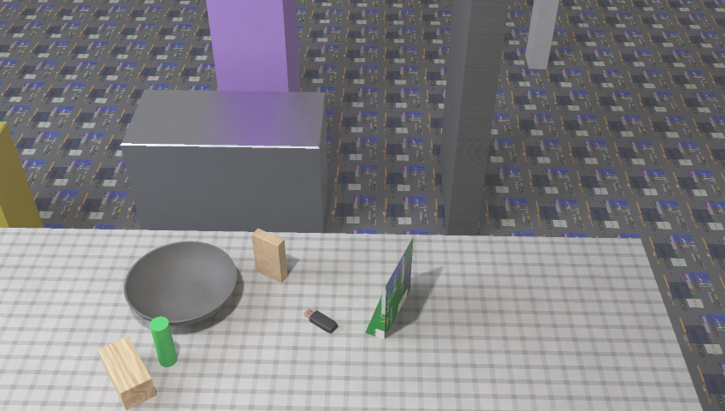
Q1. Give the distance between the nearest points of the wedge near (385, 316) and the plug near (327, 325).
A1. 4.0 cm

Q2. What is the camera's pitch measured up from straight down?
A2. 49°

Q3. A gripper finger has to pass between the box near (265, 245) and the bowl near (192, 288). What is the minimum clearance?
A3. 3.3 cm

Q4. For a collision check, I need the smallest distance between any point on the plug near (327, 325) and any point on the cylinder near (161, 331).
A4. 18.3 cm

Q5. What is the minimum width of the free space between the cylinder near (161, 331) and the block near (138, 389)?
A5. 2.3 cm

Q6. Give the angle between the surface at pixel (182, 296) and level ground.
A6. 0°

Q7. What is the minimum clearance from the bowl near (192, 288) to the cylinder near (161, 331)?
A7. 1.9 cm

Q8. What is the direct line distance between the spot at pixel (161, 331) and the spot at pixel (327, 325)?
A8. 22.7 cm

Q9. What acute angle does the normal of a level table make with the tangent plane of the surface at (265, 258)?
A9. 0°

